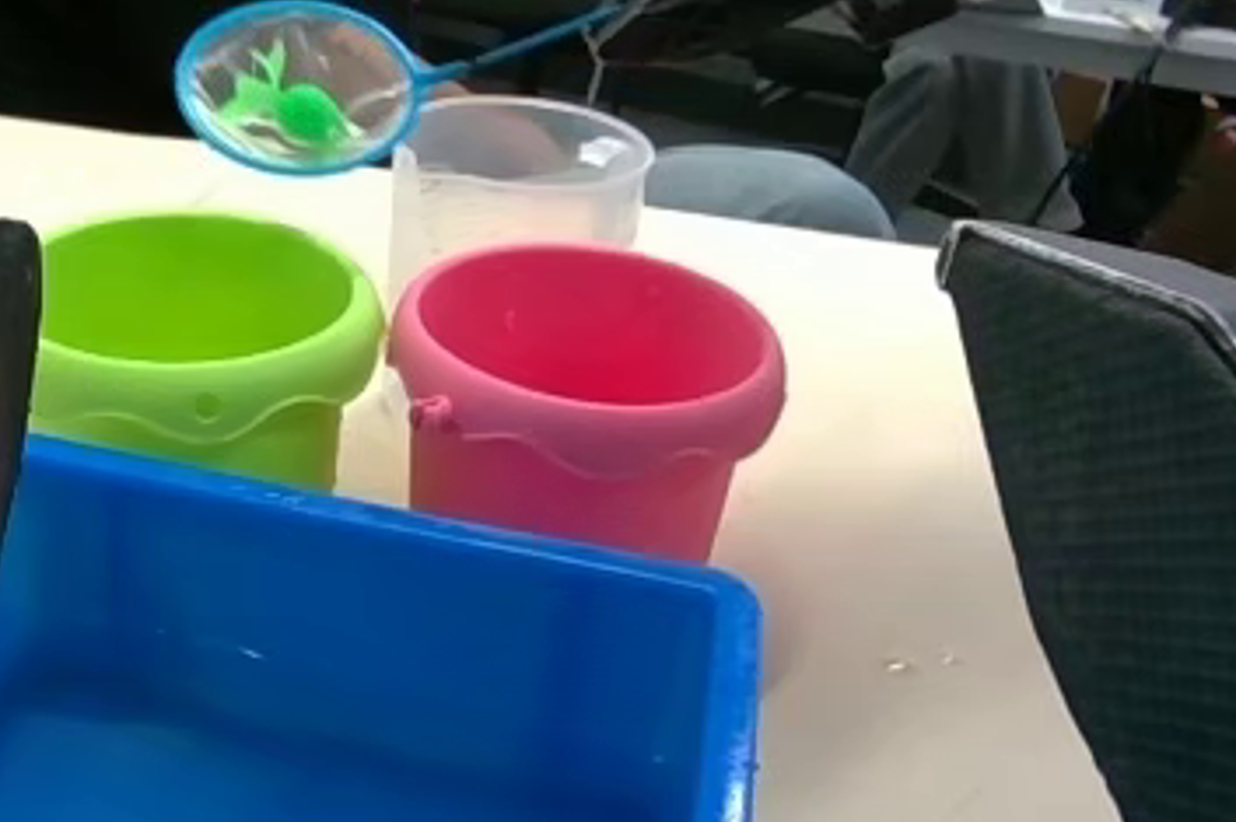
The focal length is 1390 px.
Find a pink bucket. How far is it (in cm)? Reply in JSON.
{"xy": [610, 355], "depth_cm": 41.7}
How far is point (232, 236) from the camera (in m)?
0.429
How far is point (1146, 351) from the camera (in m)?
0.075
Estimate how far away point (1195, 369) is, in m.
0.071
